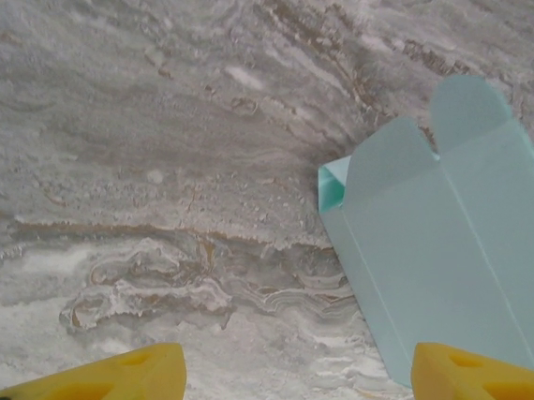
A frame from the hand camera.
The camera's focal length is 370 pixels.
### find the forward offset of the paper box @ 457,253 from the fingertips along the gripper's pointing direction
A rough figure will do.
10 centimetres

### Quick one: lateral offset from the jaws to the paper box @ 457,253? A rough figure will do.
8 centimetres right

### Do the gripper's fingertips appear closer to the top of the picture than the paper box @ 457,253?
no

